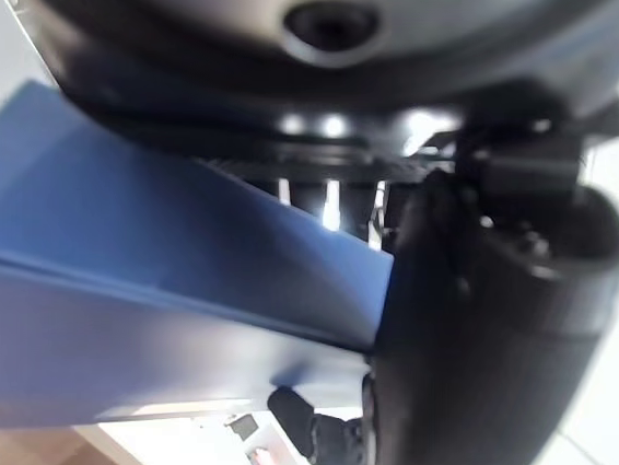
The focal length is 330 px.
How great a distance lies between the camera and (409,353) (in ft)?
0.199

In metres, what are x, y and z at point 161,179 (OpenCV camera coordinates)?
(-0.033, -0.011, 0.076)

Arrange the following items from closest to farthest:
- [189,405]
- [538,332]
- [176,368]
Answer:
[538,332]
[176,368]
[189,405]

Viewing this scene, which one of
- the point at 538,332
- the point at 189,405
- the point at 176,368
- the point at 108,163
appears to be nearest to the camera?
the point at 538,332

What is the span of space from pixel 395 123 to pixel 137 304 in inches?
2.23

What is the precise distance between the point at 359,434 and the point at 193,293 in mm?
82

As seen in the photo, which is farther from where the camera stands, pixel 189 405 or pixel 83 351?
pixel 189 405

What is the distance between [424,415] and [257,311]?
0.041m

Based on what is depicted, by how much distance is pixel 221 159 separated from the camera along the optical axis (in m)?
0.063

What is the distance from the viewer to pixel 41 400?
0.107 metres

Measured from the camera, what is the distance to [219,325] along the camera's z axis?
0.238 feet

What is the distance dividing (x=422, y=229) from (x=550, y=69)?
0.097 feet

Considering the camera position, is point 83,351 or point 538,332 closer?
point 538,332

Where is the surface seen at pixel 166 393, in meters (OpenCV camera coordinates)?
(-0.051, 0.058, 0.119)

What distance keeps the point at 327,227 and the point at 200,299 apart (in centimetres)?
4.9

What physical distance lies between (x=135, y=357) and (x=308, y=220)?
0.058 m

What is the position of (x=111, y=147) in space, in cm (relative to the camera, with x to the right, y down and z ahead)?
(-4.0, -1.7, 7.1)

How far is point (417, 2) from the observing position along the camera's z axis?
0.039 m

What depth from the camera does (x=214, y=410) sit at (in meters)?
0.156

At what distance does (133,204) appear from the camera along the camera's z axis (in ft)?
0.227

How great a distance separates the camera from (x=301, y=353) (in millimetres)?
93

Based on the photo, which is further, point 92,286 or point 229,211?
point 229,211

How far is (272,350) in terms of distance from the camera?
9.1 cm
